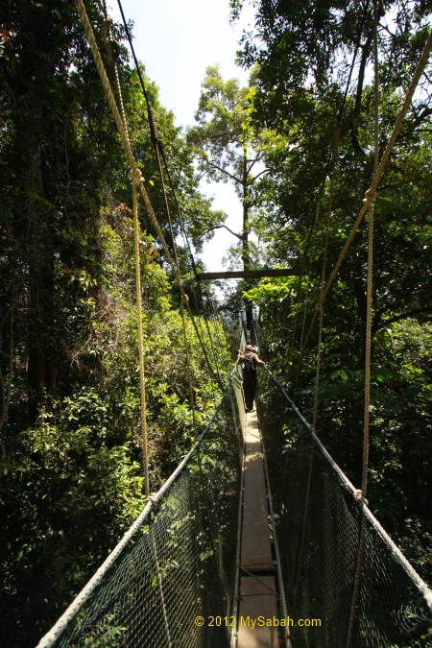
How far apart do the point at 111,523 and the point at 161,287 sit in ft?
9.76

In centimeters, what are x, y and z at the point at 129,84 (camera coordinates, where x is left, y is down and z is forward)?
(74, -205, 277)

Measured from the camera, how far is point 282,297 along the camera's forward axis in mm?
3344

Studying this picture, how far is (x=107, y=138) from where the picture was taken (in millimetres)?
2883

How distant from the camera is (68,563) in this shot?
2012 millimetres

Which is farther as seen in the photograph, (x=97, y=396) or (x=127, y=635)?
(x=97, y=396)

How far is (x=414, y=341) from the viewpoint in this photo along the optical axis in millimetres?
3908

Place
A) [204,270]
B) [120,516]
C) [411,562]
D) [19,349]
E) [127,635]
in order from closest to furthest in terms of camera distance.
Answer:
[127,635]
[411,562]
[120,516]
[19,349]
[204,270]

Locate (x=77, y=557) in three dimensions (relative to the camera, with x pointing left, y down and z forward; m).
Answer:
(0.88, 1.48, 2.04)

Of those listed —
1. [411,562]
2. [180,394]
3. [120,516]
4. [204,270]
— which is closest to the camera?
[411,562]

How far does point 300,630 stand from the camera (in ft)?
4.47

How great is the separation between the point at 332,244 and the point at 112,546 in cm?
256

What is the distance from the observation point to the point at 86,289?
2.91 meters

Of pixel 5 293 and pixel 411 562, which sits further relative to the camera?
pixel 5 293

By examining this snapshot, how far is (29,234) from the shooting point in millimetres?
2387

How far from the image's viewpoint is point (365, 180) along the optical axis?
2.45 metres

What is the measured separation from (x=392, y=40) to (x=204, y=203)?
8.18m

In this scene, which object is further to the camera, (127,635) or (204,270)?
(204,270)

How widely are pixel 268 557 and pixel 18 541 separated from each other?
165 cm

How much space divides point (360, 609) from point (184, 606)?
1.81ft

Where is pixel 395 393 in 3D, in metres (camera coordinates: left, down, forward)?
(-1.17, 0.45, 2.12)

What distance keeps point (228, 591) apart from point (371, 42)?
3.62 meters

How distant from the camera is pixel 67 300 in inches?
114
